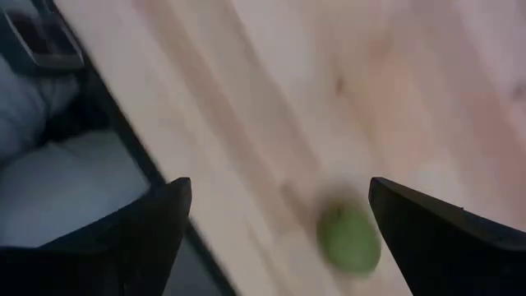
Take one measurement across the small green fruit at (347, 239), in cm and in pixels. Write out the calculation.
Real size ~ 6.0 cm
Opposite edges: (328, 206), (368, 274)
Size in the image = sqrt((368 - 328)**2 + (274 - 206)**2) = 79 px
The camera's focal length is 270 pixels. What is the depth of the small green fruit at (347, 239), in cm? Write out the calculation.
Distance = focal length * real size / size in the image = 270 * 6.0 / 79 = 20.5 cm
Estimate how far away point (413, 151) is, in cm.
20.7
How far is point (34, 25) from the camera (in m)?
0.222
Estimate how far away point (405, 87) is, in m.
0.198
